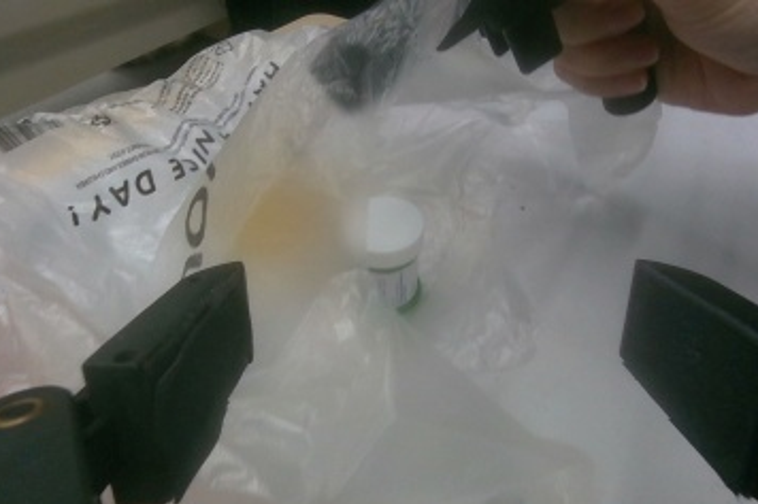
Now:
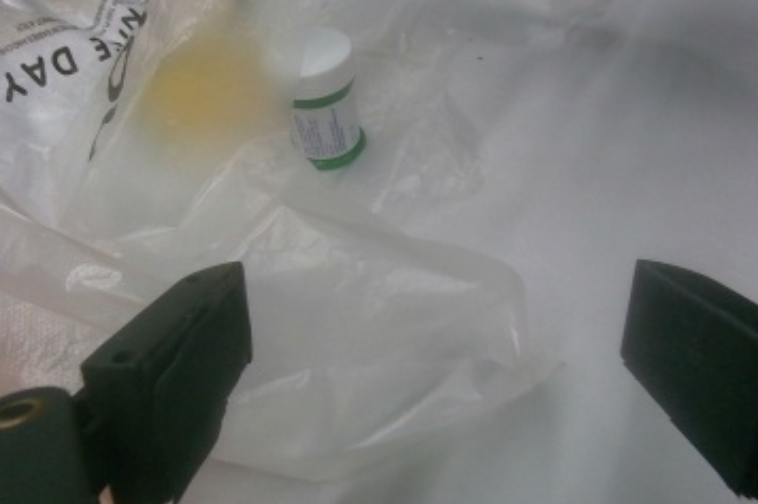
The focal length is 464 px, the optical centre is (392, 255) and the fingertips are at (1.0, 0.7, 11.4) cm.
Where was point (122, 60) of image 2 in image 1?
[196, 182]
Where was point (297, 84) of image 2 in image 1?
[372, 252]
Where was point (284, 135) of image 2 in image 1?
[353, 273]
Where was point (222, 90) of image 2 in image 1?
[288, 223]
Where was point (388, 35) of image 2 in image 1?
[440, 175]
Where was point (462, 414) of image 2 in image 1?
out of view
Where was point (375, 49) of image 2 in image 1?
[427, 188]
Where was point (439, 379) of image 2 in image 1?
out of view
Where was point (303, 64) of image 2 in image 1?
[371, 233]
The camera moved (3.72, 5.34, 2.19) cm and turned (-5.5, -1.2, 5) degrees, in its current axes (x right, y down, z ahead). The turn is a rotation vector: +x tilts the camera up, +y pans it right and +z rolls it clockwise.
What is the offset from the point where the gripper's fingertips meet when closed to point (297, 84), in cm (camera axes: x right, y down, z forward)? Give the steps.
Same point in image 1: (372, 252)
Lens distortion: small
With the camera's turn undone = (372, 252) rotated by (5.5, 1.2, -5) degrees = (380, 209)
Shift in y = 209 - 84 = 125 px
Pixels from centre = 209 - 255 = -46 px
Depth = (focal length * move down - pixels from centre * move ahead) / shift = (464 * 5.34 - (-46) * 2.19) / 125 = (2477.76 - (-100.74)) / 125 = 2578.5 / 125 = 20.6 cm
Right of the camera = (x - centre x) * depth / focal length = (297 - 392) * 20.6 / 464 = -4.2 cm
Down from the camera = (y - centre y) * depth / focal length = (84 - 255) * 20.6 / 464 = -7.6 cm
Offset = (right, down, depth) - fingertips = (-4.2, -7.6, 20.6) - (1.0, 0.7, 11.4) = (-5.2, -8.3, 9.2) cm
Would closing now pinch that exact spot? no
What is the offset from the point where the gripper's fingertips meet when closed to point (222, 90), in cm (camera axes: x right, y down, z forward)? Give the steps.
Same point in image 1: (288, 223)
Lens distortion: small
With the camera's turn undone = (288, 223) rotated by (5.5, 1.2, -5) degrees = (293, 187)
Shift in y = 187 - 90 = 97 px
Pixels from centre = 187 - 255 = -68 px
Depth = (focal length * move down - pixels from centre * move ahead) / shift = (464 * 5.34 - (-68) * 2.19) / 97 = (2477.76 - (-148.92)) / 97 = 2626.68 / 97 = 27.1 cm
Right of the camera = (x - centre x) * depth / focal length = (222 - 392) * 27.1 / 464 = -9.9 cm
Down from the camera = (y - centre y) * depth / focal length = (90 - 255) * 27.1 / 464 = -9.6 cm
Offset = (right, down, depth) - fingertips = (-9.9, -9.6, 27.1) - (1.0, 0.7, 11.4) = (-10.9, -10.3, 15.7) cm
Would closing now pinch that exact spot? no
